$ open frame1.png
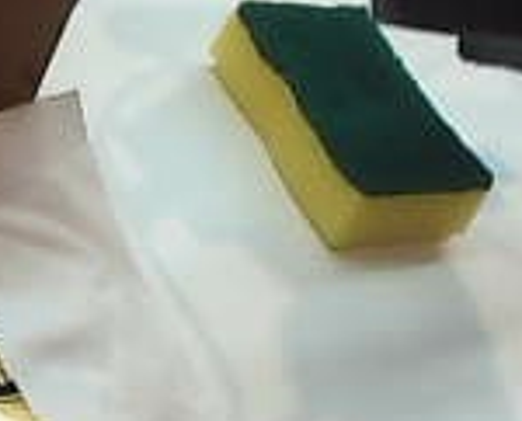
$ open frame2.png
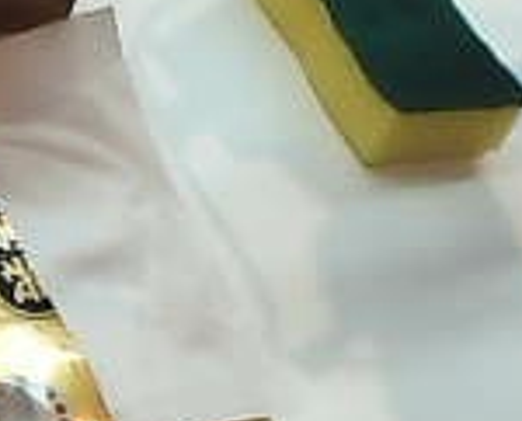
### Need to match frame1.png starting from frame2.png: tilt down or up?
up

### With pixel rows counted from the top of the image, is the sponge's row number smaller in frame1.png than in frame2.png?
no

